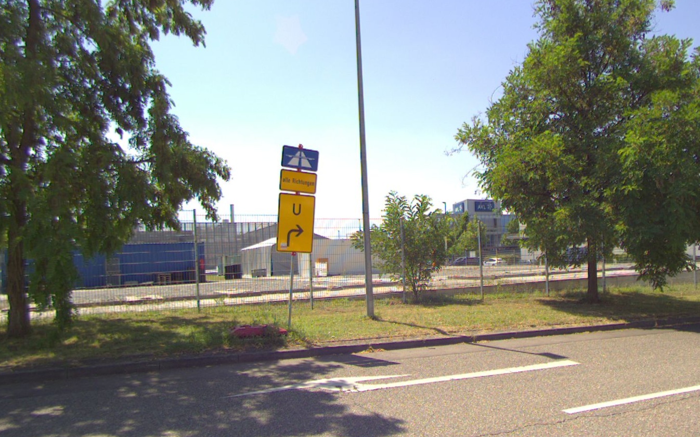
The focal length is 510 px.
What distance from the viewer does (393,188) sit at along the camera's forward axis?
14.8 meters

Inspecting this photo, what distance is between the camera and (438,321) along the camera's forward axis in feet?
31.0

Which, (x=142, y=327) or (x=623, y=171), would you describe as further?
(x=623, y=171)

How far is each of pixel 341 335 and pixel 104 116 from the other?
17.8ft

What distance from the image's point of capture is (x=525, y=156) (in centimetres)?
1280

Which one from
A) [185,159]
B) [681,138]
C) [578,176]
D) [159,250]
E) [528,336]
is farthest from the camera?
[159,250]

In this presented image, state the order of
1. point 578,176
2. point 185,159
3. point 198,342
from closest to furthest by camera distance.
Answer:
point 198,342 < point 185,159 < point 578,176

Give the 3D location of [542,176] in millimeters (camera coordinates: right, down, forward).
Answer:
(5555, -1154, 14557)

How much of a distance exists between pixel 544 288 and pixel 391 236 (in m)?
5.13

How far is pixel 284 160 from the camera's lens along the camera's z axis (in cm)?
820

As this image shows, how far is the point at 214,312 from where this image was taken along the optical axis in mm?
10129

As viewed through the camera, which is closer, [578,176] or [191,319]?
[191,319]

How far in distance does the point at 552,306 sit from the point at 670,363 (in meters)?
4.78

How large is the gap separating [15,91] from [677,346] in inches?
396

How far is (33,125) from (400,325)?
740cm

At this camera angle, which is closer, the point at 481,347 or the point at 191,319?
the point at 481,347

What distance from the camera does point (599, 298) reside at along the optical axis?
13.4 metres

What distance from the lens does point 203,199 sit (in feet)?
31.3

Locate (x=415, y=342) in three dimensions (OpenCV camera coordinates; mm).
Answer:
(1078, 1953, 8189)

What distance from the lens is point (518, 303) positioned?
12.1 m

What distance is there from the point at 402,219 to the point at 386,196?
165 cm

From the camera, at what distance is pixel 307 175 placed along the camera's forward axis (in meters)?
8.31

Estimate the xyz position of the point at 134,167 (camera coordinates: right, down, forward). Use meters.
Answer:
(-3.53, -0.79, 8.78)
